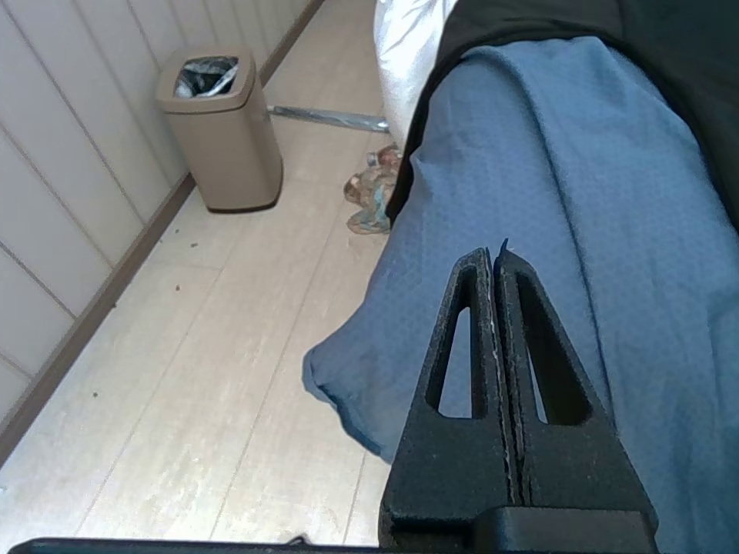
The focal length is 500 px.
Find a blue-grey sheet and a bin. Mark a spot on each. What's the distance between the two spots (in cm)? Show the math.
Blue-grey sheet: pixel (557, 162), depth: about 39.0 cm
Bin: pixel (222, 125), depth: about 103.9 cm
Difference across the image: about 60.0 cm
Depth difference = 103.9 - 39.0 = 64.9 cm
Total distance = sqrt(difference across the image^2 + depth difference^2) = sqrt(60.0^2 + 64.9^2) = 88.4 cm
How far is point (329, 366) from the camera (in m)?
0.404
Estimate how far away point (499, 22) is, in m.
0.535
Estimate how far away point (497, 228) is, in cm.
37.2
